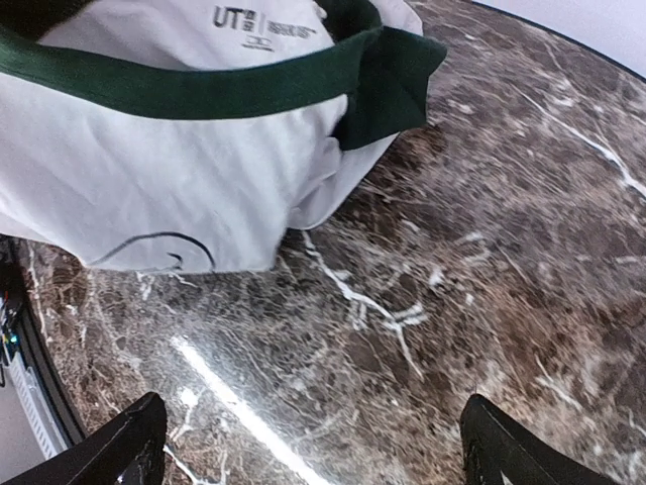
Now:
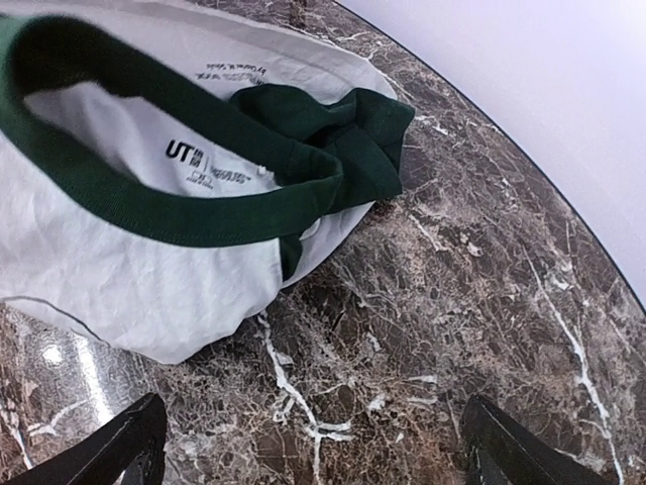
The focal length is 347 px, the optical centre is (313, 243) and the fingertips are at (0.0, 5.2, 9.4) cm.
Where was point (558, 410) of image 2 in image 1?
[615, 220]
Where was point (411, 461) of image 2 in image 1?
[489, 316]
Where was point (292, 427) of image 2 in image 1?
[373, 328]
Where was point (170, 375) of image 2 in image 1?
[259, 332]
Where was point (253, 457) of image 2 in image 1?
[352, 368]
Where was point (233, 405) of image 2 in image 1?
[318, 332]
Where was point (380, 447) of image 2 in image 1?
[455, 314]
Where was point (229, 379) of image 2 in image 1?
[306, 312]
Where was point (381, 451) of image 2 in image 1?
[457, 317]
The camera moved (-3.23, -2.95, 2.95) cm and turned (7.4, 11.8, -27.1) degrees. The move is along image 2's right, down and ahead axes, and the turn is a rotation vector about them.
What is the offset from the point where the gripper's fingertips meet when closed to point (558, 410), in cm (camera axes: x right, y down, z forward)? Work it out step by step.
Same point in image 1: (615, 220)
Lens distortion: large, but it has little effect on this depth
With the camera's turn undone = (615, 220) rotated by (-7.4, -11.8, 27.1) degrees = (485, 373)
Shift in x = 485 - 558 = -73 px
Pixels from centre = 485 - 313 = 172 px
Depth = (focal length · move right - pixels from centre · move ahead) / shift = (347 · (-3.23) - 172 · 2.95) / (-73) = (-1120.81 - 507.4) / (-73) = -1628.21 / (-73) = 22.3 cm
Right of the camera ≈ 21.2 cm
Down from the camera ≈ 14.5 cm
Offset = (right, down, depth) - fingertips = (21.2, 14.5, 22.3) - (0.0, 5.2, 9.4) = (21.2, 9.3, 12.9) cm
Between the fingers? no
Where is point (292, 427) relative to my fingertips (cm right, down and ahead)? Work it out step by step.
Same point in image 1: (373, 328)
Lens distortion: too large to triangulate
Estimated depth ≈ 21.6 cm
Right of the camera ≈ -1.5 cm
Down from the camera ≈ 12.7 cm
Offset = (right, down, depth) - fingertips = (-1.5, 12.7, 21.6) - (0.0, 5.2, 9.4) = (-1.5, 7.5, 12.2) cm
Between the fingers? no
